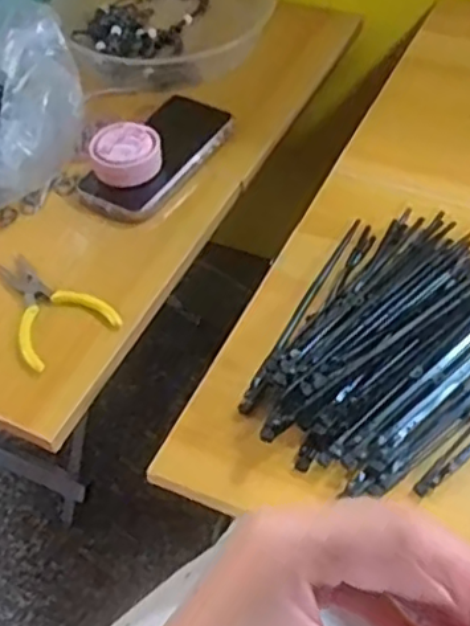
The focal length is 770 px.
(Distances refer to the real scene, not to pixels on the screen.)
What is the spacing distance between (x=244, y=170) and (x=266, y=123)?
6.7cm

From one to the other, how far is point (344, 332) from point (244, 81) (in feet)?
1.237

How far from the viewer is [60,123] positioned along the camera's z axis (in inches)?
25.20

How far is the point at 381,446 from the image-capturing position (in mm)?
448

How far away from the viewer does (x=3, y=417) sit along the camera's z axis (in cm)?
53.1

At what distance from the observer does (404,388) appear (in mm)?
471

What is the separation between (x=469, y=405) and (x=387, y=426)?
5.5 centimetres

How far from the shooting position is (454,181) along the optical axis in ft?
1.979

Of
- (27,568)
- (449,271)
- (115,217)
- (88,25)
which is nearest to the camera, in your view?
(449,271)

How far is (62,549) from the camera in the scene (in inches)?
37.96

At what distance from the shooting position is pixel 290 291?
0.545 m

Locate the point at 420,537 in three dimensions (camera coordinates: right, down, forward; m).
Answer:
(0.058, 0.071, 0.239)

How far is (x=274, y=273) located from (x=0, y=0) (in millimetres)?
380

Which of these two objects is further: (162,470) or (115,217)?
(115,217)

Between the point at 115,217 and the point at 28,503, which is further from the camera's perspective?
the point at 28,503

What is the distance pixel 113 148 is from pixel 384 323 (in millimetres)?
293

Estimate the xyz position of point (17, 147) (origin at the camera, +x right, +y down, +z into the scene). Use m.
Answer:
(-0.171, -0.128, 0.611)

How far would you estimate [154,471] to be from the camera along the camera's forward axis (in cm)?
46.3

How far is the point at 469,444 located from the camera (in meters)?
0.456

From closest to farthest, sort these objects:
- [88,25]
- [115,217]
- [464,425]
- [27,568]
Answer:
[464,425] < [115,217] < [88,25] < [27,568]

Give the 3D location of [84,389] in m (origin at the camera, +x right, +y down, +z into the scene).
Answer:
(-0.107, 0.055, 0.536)

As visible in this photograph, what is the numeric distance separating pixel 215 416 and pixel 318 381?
0.225 ft

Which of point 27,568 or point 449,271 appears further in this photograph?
point 27,568
